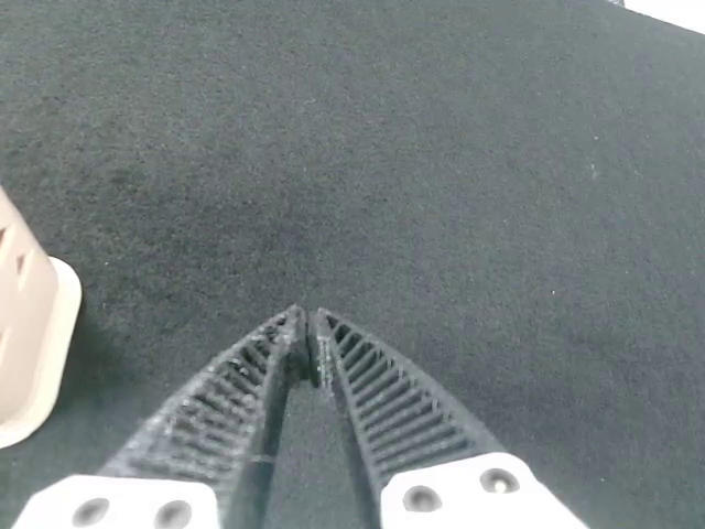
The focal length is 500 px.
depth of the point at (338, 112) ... 26.5 centimetres.
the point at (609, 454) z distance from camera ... 21.3 centimetres.
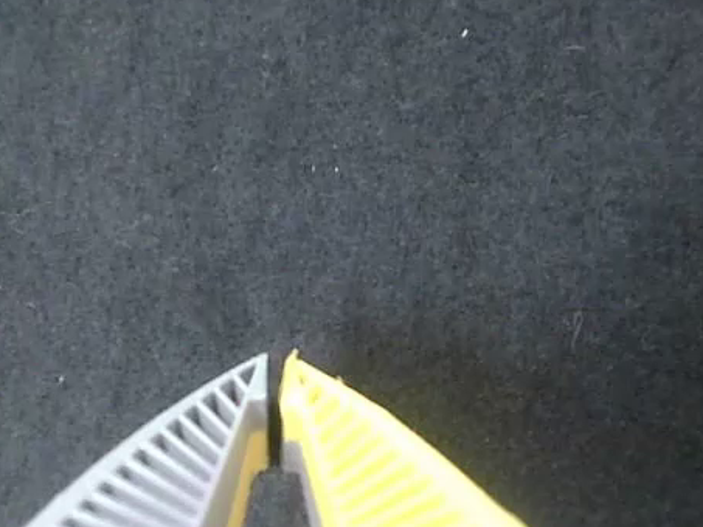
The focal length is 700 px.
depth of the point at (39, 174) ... 15.8 centimetres.
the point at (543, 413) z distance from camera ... 13.8 centimetres.
